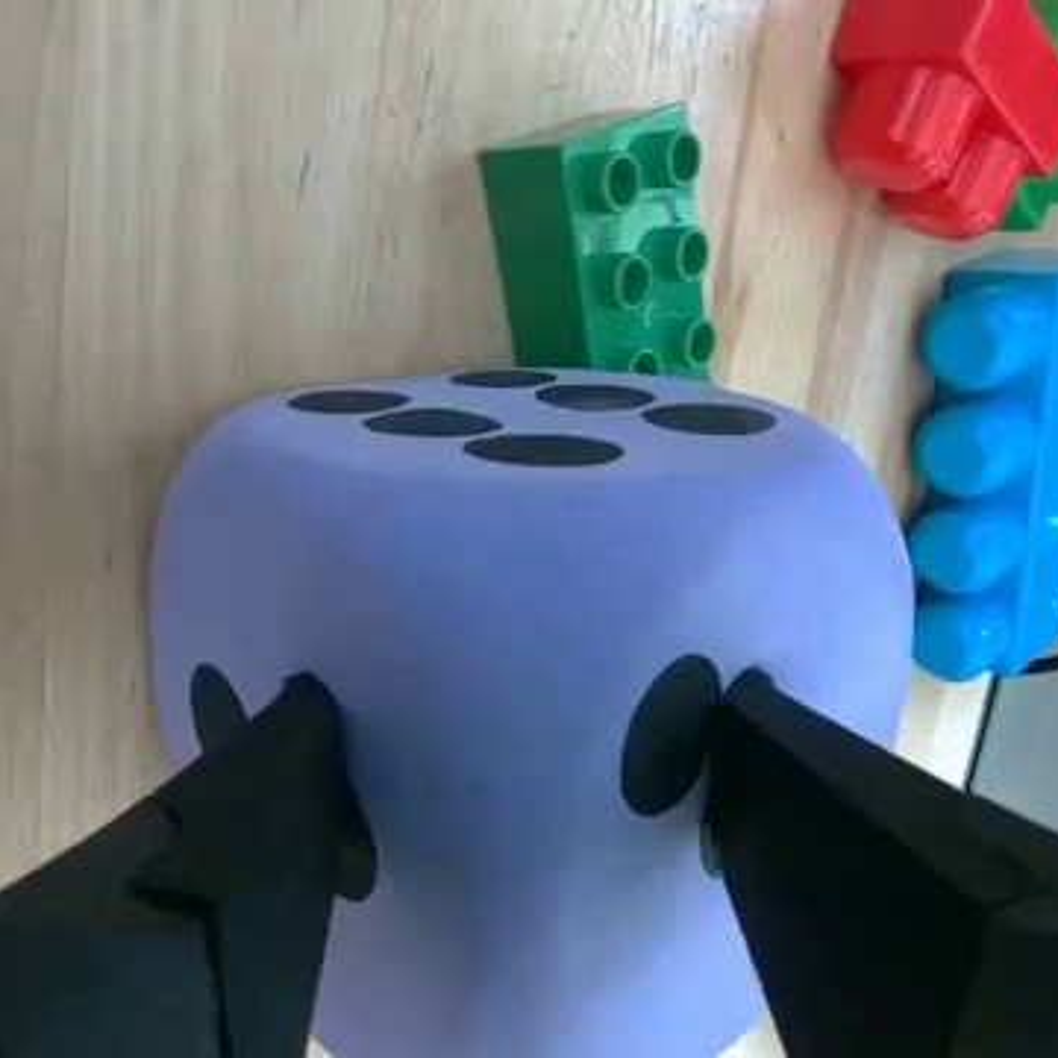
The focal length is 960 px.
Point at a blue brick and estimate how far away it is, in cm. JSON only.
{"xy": [1015, 342], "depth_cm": 24.0}
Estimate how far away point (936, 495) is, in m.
0.275
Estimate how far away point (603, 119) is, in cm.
15.1
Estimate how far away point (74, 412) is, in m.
0.119
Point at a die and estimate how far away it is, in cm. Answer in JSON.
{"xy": [524, 548], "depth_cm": 8.9}
